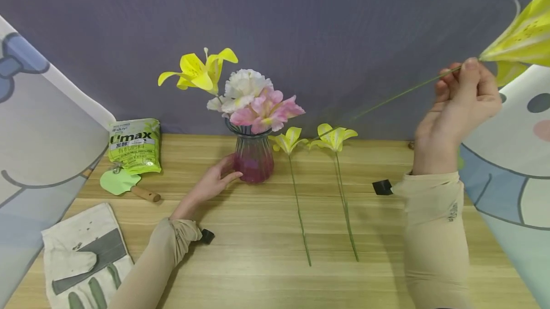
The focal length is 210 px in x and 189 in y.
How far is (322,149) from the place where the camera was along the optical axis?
63.3cm

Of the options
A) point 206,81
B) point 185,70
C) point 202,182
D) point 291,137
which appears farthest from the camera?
point 291,137

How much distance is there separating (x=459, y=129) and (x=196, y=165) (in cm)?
55.2

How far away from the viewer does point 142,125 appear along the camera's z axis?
59.4 centimetres

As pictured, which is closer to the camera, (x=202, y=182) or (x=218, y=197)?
(x=202, y=182)

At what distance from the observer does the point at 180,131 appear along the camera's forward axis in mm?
636

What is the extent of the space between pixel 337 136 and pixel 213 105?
34.2 cm

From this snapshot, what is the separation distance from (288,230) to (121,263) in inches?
13.72

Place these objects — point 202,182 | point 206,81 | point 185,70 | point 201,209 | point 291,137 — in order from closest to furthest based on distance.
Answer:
point 206,81 → point 185,70 → point 202,182 → point 201,209 → point 291,137

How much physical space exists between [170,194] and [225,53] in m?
0.398

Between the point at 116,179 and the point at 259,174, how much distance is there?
0.370 m

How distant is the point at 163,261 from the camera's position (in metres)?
0.361

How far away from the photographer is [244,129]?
39.4 centimetres

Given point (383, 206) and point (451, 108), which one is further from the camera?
point (383, 206)

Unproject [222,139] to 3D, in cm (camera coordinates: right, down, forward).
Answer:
(-16.5, -5.2, 64.4)

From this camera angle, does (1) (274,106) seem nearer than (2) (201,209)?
Yes

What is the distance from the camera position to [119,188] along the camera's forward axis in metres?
0.504

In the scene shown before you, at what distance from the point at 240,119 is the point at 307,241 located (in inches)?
13.01

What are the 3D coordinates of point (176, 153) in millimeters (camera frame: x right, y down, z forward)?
(-283, -3, 587)

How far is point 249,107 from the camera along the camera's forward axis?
35.4 cm

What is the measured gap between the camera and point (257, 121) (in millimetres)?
342

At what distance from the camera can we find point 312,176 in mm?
570

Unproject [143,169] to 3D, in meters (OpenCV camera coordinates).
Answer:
(-0.341, 0.042, 0.528)
